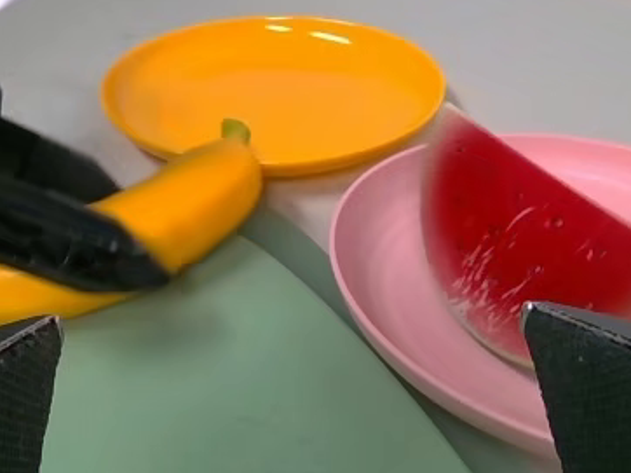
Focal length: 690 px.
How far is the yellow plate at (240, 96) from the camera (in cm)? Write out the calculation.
True size ≈ 19.0 cm
Edges: (103, 96), (441, 96)
Size in pixels = 441 - 103 = 338 px
Depth = focal length · true size / size in pixels = 690 · 19.0 / 338 = 38.8 cm
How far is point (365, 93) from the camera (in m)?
0.401
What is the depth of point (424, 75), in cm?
39.2
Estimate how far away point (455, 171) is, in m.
0.254
